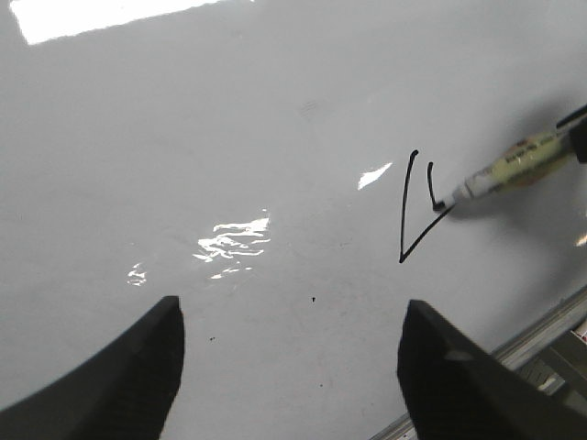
For this image, is the surface at (481, 337) less than 0.1 m away from the camera? Reply YES or NO. NO
Range to the surface at (399, 178)? (in metres) 0.268 m
How far does the camera sit from the surface at (425, 218)? (in metres) 0.274 m
How far into the scene is the surface at (435, 412), counting from the camera? (in metres) 0.092 m
how far away is the surface at (425, 218) from the surface at (98, 24)
(in metres) 0.203 m
